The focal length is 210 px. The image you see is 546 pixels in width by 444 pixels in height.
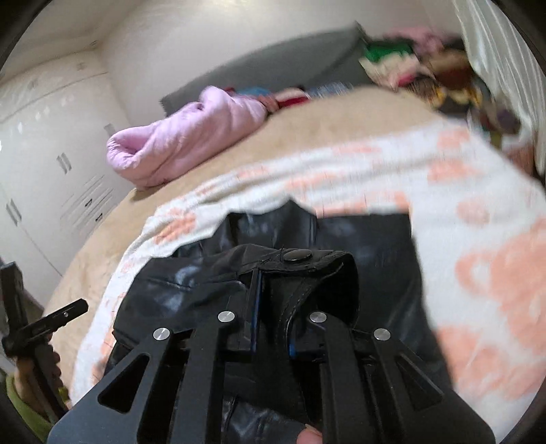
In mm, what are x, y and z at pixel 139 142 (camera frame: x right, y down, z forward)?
(-760, -468, 973)

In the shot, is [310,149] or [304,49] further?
[304,49]

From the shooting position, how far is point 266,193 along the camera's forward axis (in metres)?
0.47

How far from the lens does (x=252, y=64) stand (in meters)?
1.54

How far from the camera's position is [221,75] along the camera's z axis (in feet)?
5.38

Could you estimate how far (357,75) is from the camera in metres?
1.38

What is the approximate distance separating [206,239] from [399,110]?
0.89 meters

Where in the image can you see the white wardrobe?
[50, 153]

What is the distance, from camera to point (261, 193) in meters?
0.48

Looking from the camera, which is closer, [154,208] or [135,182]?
[154,208]

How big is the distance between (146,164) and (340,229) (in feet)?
3.22

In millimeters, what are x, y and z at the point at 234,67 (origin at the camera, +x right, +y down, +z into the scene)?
(-352, -1500, 1581)

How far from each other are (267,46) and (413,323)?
221.7cm

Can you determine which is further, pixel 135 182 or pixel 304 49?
pixel 304 49

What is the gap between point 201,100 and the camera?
1.18 metres

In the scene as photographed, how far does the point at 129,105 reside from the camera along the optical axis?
2009 mm

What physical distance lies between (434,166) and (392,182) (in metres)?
0.12

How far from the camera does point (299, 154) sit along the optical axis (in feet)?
1.90
